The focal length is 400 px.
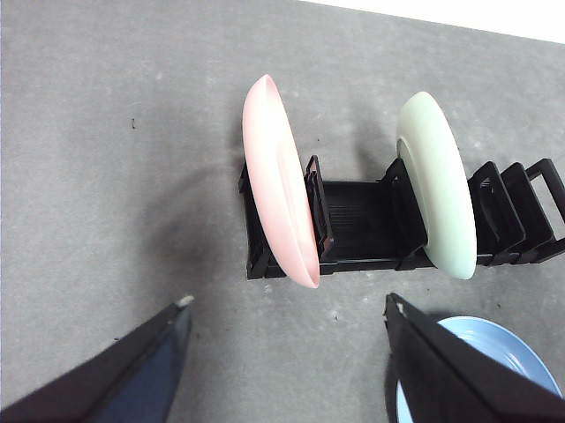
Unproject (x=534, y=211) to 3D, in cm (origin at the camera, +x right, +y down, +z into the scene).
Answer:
(30.2, -0.1, 49.7)

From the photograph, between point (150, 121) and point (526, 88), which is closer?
point (150, 121)

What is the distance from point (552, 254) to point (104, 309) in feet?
1.721

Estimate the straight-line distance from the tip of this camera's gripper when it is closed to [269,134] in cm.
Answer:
19.2

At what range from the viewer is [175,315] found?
10.8cm

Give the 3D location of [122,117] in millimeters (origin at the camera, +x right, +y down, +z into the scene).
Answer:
(-199, -113, 479)

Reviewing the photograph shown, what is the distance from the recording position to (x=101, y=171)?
44.0cm

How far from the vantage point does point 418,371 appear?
0.096m

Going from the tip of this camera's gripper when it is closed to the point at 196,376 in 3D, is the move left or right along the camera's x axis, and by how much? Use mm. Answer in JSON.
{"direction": "left", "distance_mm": 86}

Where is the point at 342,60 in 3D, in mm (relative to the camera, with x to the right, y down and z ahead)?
(83, -239, 633)

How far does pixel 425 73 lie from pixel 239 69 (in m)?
0.314

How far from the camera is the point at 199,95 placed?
0.526 meters

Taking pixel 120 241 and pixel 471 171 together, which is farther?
pixel 471 171

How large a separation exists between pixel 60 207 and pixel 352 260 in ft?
1.020

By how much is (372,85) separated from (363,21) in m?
0.150

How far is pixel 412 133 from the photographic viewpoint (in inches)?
14.70

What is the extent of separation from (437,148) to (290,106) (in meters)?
0.270

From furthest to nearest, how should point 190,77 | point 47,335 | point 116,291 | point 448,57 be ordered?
1. point 448,57
2. point 190,77
3. point 116,291
4. point 47,335

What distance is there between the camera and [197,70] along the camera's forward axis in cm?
54.5

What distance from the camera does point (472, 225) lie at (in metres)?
0.337

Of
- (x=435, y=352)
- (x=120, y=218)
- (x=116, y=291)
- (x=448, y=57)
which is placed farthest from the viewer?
(x=448, y=57)

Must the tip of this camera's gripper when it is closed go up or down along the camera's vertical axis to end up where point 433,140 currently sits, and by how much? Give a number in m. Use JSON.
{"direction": "up", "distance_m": 0.091}

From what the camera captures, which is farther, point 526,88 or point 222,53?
point 526,88

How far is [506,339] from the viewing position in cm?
44.3

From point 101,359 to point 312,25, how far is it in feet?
2.179

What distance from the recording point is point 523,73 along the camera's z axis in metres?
0.745

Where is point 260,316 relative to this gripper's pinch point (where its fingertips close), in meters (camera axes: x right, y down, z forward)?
(-0.030, 0.078, 0.289)
